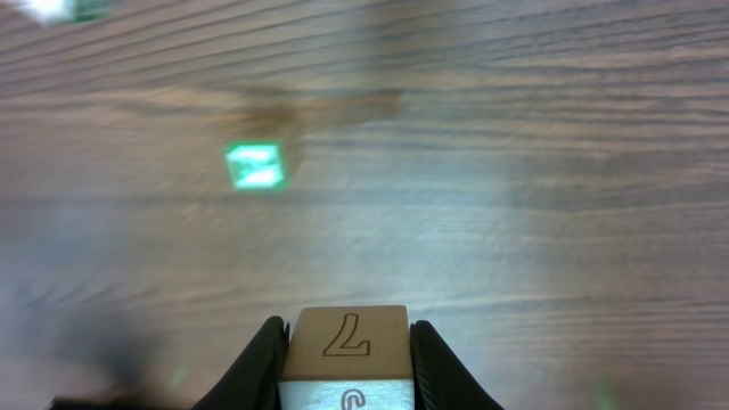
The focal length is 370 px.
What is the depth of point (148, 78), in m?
0.211
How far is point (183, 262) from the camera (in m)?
0.292
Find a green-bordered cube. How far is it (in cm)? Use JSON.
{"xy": [254, 157], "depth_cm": 19.4}
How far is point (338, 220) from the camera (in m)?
0.249
